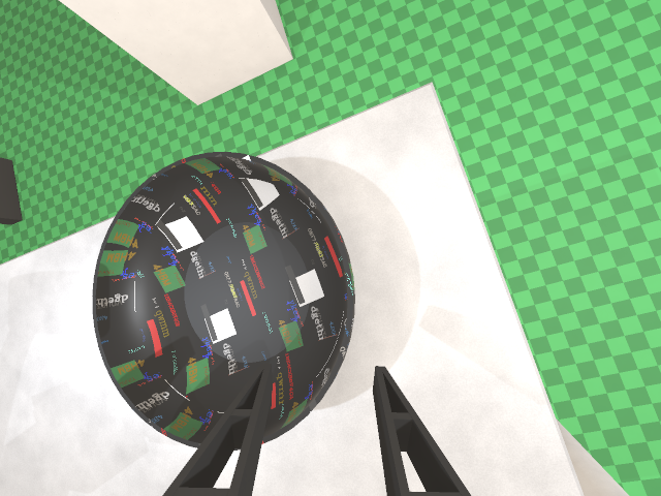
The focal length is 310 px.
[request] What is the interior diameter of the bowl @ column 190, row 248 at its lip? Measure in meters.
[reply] 0.154 meters.
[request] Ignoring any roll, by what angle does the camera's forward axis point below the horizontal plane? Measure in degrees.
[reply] 75 degrees.
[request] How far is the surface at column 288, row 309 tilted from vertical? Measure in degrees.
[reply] 90 degrees.
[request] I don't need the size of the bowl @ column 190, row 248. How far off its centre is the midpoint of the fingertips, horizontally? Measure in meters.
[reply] 0.078 meters.
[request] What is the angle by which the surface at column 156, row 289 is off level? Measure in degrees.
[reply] 33 degrees.
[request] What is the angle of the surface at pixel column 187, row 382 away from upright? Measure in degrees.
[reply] 50 degrees.
